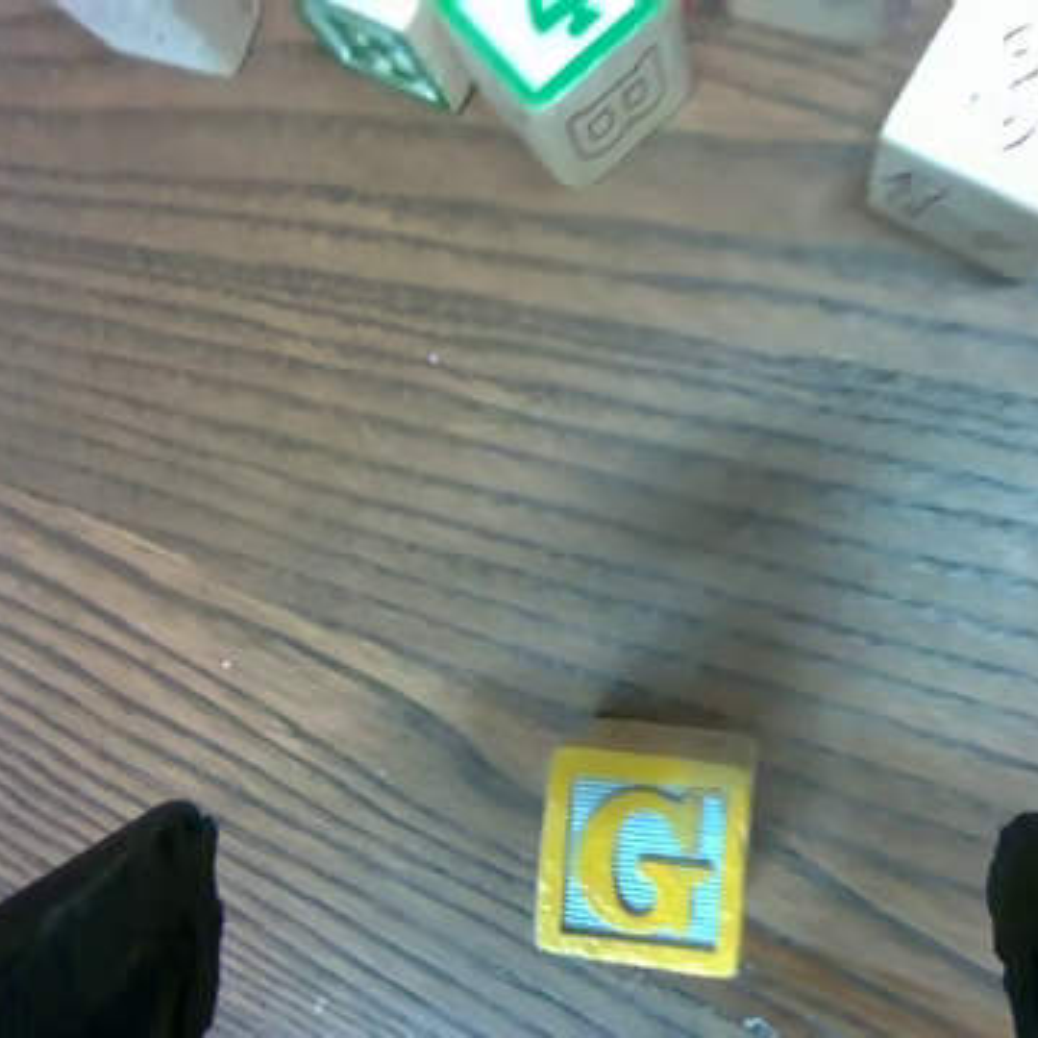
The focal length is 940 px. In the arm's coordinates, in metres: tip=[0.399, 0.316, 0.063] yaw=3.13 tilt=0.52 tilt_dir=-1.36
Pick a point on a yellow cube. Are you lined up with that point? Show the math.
Yellow cube: at (644, 846)
Spot straight below the gripper: (662, 780)
Offset right in the picture ~ -0.003 m
Offset up in the picture ~ -0.009 m
Picture right, in the arm's axes = (cos(yaw), sin(yaw)) = (cos(3.13), sin(3.13)) = (-1.000, 0.012)
Picture up, in the arm's axes = (-sin(yaw), cos(yaw)) = (-0.012, -1.000)
Move = offset right * picture right + offset up * picture up = -0.003 * (-1.000, 0.012) + (-0.009) * (-0.012, -1.000) = (0.003, 0.009) m
Goal = tip + move = (0.399, 0.316) + (0.003, 0.009) = (0.402, 0.325) m
Length of the move = sqrt(0.003**2 + 0.009**2) = 0.009 m
Lined up (within 0.02 m)? 0.009 < 0.02, so yes
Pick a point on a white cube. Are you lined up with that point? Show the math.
White cube: at (1033, 76)
Spot straight below the gripper: (662, 780)
Offset right in the picture ~ 0.054 m
Offset up in the picture ~ 0.102 m
Picture right, in the arm's axes = (cos(yaw), sin(yaw)) = (cos(3.13), sin(3.13)) = (-1.000, 0.012)
Picture up, in the arm's axes = (-sin(yaw), cos(yaw)) = (-0.012, -1.000)
Move = offset right * picture right + offset up * picture up = 0.054 * (-1.000, 0.012) + 0.102 * (-0.012, -1.000) = (-0.055, -0.101) m
Goal = tip + move = (0.399, 0.316) + (-0.055, -0.101) = (0.344, 0.215) m
Length of the move = sqrt((-0.055)**2 + (-0.101)**2) = 0.115 m
Lined up (within 0.02 m)? 0.115 >= 0.02, so no
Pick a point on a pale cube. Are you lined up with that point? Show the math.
Pale cube: at (407, 61)
Spot straight below the gripper: (662, 780)
Offset right in the picture ~ -0.047 m
Offset up in the picture ~ 0.120 m
Picture right, in the arm's axes = (cos(yaw), sin(yaw)) = (cos(3.13), sin(3.13)) = (-1.000, 0.012)
Picture up, in the arm's axes = (-sin(yaw), cos(yaw)) = (-0.012, -1.000)
Move = offset right * picture right + offset up * picture up = -0.047 * (-1.000, 0.012) + 0.120 * (-0.012, -1.000) = (0.046, -0.121) m
Goal = tip + move = (0.399, 0.316) + (0.046, -0.121) = (0.445, 0.195) m
Length of the move = sqrt(0.046**2 + (-0.121)**2) = 0.129 m
Lined up (within 0.02 m)? 0.129 >= 0.02, so no
